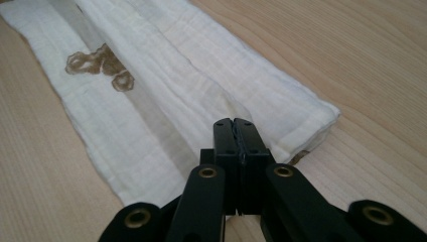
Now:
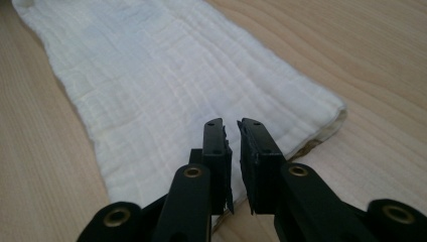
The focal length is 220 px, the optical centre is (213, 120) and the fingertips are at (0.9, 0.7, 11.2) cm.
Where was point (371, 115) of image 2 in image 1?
[345, 135]
